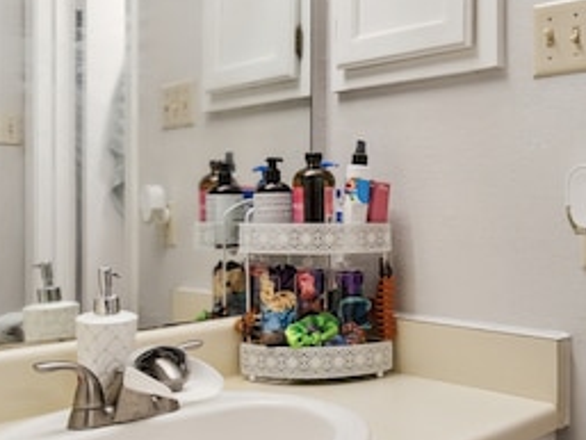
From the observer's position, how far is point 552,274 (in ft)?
3.28

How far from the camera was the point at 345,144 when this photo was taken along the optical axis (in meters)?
1.35

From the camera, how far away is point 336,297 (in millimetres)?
1194

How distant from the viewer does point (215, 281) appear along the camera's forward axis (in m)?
1.30

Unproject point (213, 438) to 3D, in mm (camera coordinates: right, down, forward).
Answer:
(-101, 296, 1004)

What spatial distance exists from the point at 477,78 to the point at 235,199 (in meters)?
0.47

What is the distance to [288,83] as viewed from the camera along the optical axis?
1.39 metres

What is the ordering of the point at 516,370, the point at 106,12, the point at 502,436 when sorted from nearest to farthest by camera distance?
the point at 502,436 < the point at 516,370 < the point at 106,12

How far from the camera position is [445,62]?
1146 millimetres

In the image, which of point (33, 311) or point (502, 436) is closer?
point (502, 436)

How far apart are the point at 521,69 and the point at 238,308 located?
2.06ft

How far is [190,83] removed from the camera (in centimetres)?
131

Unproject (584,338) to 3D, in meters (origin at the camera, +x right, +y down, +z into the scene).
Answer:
(0.41, 0.17, 0.96)

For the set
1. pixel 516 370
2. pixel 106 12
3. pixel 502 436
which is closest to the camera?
pixel 502 436

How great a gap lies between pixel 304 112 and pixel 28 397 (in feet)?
2.22

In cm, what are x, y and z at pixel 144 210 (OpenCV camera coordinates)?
(-23, -1, 126)

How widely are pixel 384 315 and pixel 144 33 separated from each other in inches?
23.7

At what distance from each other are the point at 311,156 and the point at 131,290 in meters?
0.36

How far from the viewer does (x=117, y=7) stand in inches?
48.3

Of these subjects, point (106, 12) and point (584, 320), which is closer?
point (584, 320)

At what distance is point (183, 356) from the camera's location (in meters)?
1.04

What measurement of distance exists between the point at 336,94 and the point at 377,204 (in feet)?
0.89

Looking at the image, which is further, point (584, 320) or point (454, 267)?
point (454, 267)
